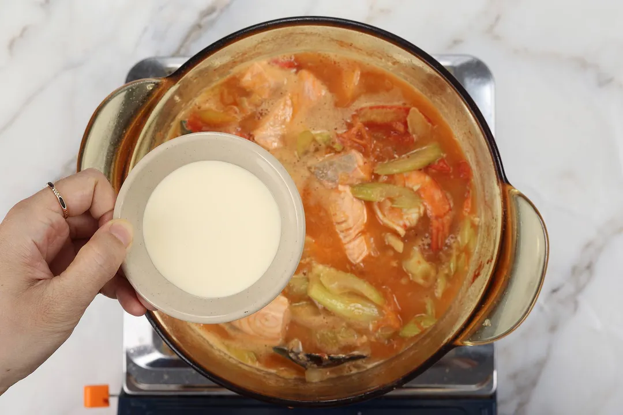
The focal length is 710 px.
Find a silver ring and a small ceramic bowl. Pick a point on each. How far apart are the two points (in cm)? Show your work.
Silver ring: pixel (60, 200), depth: about 39.6 cm
Small ceramic bowl: pixel (200, 153), depth: about 38.0 cm
Gap in the image plane: about 8.4 cm
Depth gap = 39.6 - 38.0 = 1.6 cm
Distance = sqrt(gap in the image plane^2 + depth gap^2) = sqrt(8.4^2 + 1.6^2) = 8.6 cm
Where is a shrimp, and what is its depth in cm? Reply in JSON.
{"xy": [431, 204], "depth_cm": 44.8}
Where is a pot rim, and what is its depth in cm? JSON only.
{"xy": [469, 106], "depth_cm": 41.4}
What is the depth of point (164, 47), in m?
0.515
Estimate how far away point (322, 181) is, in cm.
45.3
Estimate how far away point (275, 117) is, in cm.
45.2
